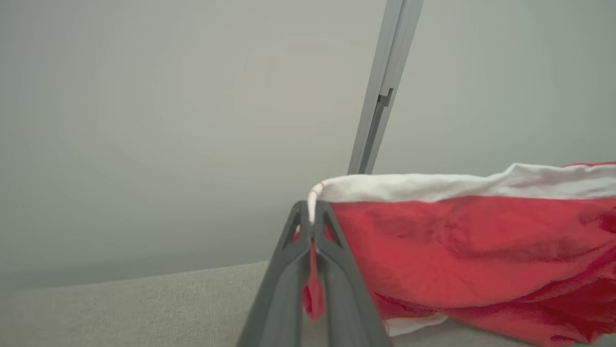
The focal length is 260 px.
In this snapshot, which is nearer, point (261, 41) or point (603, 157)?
point (261, 41)

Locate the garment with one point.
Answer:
(453, 241)

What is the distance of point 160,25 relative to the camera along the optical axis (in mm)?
347

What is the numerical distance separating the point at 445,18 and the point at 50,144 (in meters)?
0.659

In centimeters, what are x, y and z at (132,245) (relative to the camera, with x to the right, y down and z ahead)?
(-33.5, 13.8, 48.9)

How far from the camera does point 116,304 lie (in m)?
0.210

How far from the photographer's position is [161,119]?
0.401 m

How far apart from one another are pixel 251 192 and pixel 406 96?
35.7cm

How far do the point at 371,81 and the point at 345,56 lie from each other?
71 millimetres

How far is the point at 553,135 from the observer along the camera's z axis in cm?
68.2

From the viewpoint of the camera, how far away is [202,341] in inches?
7.38

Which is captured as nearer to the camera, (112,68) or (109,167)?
(112,68)

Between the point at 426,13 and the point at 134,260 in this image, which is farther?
the point at 134,260

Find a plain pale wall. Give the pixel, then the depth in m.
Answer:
(138, 95), 0.378 m

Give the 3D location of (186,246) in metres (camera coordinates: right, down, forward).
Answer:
(-0.247, 0.148, 0.525)

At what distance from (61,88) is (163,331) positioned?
13.99 inches

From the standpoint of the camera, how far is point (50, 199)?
1.339 ft

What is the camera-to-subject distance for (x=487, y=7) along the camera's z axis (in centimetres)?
46.0

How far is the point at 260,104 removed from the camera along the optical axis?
433 millimetres
